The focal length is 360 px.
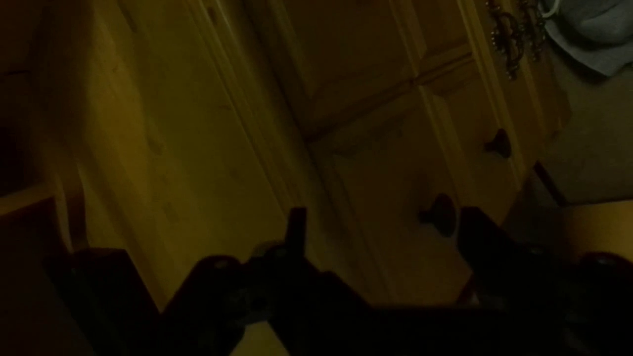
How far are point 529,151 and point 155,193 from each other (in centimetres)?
43.0

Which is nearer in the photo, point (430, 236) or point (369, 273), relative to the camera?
point (369, 273)

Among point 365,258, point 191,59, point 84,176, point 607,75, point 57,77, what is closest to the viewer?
point 191,59

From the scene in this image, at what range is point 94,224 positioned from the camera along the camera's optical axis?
428 millimetres

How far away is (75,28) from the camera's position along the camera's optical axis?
251mm

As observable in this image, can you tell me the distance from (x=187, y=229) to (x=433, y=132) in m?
0.20

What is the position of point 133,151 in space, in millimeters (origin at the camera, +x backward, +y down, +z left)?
(-277, -22, 141)

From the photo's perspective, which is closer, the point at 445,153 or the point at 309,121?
the point at 309,121

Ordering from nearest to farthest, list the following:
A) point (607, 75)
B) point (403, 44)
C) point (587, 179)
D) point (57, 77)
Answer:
point (403, 44) → point (57, 77) → point (607, 75) → point (587, 179)

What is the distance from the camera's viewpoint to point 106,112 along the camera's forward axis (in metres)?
0.28

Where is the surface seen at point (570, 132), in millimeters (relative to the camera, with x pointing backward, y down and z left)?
(-716, -95, -496)

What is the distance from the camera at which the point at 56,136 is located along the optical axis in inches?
14.35

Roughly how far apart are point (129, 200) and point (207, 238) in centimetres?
11.6

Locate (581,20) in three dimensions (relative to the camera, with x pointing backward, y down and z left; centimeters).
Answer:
(-57.5, -25.4, -41.6)

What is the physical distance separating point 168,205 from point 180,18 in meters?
0.15

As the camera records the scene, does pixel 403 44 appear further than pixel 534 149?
No

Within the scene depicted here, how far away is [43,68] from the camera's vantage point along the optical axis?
0.32 meters

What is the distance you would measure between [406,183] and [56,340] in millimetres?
488

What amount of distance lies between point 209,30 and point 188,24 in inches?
0.50

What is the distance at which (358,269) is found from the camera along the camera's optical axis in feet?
0.67

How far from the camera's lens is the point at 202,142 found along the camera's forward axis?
212 millimetres

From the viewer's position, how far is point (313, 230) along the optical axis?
19.1 cm

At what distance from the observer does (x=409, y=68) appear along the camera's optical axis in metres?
0.28
